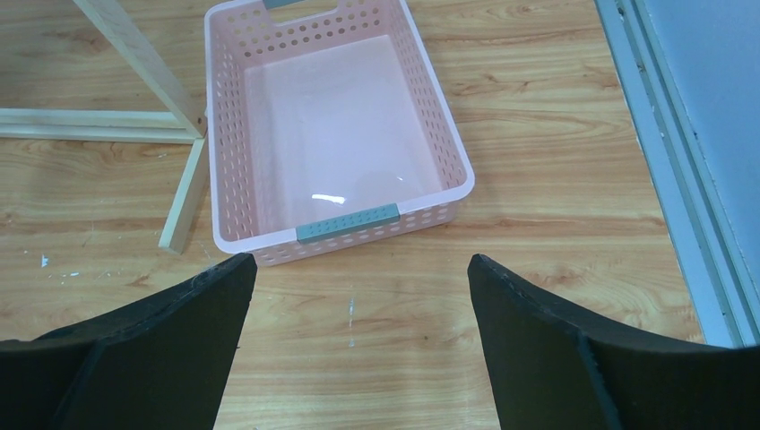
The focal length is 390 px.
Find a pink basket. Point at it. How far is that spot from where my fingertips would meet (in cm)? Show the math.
Where the fingertips would meet: at (361, 263), depth: about 14.9 cm
Pink basket: at (341, 169), depth: about 40.8 cm
Ahead = object depth - fingertip depth = 40.8 - 14.9 = 25.9 cm
Right of the fingertips: about -3.1 cm
Down from the fingertips: about -6.5 cm
Straight-line distance = sqrt(ahead^2 + right^2 + down^2) = sqrt(25.9^2 + (-3.1)^2 + (-6.5)^2) = 26.9 cm
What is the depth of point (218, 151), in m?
0.338
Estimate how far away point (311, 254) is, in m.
0.362
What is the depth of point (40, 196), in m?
0.434
